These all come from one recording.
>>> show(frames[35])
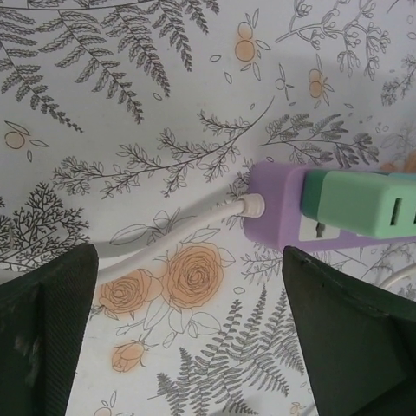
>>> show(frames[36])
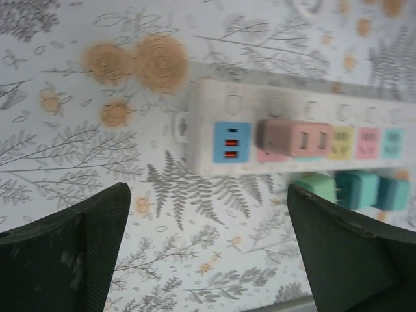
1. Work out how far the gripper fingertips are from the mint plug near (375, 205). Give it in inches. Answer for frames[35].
3.3 in
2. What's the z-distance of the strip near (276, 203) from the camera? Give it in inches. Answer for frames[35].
7.2 in
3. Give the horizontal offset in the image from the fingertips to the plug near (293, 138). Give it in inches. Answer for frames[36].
right by 2.4 in
